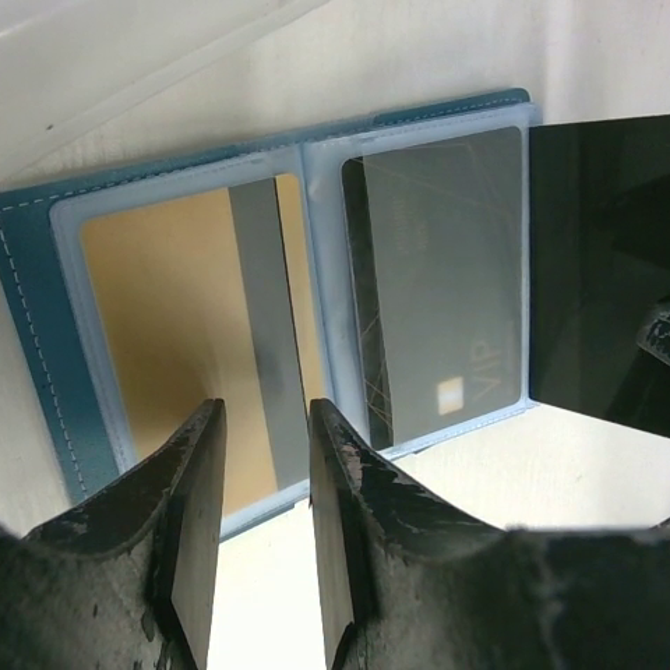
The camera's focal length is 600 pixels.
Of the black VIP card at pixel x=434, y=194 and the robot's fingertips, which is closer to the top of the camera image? the black VIP card at pixel x=434, y=194
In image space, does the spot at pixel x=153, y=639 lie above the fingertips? no
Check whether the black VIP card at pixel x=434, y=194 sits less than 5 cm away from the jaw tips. no
